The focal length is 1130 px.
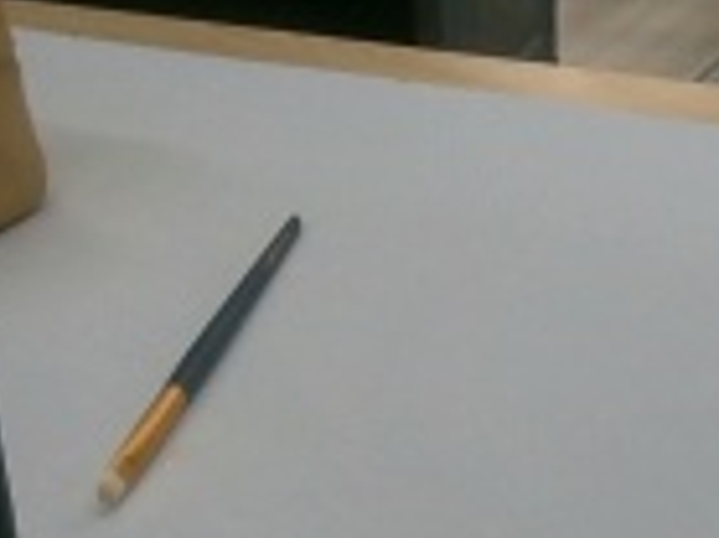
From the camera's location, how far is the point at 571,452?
274 mm

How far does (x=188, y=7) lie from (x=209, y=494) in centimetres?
140.9

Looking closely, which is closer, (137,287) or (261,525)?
(261,525)

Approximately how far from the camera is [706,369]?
29.9cm

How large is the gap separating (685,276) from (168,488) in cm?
17.1

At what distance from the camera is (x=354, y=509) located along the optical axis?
0.27m

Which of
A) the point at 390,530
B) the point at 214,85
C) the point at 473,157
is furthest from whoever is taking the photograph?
the point at 214,85

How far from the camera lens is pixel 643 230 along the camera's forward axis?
1.228ft

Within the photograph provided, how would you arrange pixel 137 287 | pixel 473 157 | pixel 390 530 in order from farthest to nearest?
pixel 473 157 → pixel 137 287 → pixel 390 530

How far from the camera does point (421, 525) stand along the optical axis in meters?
0.26

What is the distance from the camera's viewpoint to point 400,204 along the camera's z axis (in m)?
0.41

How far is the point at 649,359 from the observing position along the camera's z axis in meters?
0.31

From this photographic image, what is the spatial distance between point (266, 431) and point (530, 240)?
0.13 meters

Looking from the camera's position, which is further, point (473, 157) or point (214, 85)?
point (214, 85)

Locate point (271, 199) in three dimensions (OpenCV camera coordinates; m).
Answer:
(-0.031, -0.025, 0.424)

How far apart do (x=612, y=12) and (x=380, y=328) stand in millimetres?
2810

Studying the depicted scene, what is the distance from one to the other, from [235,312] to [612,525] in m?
0.14

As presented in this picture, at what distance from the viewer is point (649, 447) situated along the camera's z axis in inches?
10.71

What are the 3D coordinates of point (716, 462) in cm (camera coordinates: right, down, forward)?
(8.7, 4.7, 26.3)

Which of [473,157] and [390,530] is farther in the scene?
[473,157]

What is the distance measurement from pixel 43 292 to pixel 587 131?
217mm

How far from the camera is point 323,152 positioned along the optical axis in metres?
0.46

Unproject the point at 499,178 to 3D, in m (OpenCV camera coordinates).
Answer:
(0.053, -0.033, 0.421)
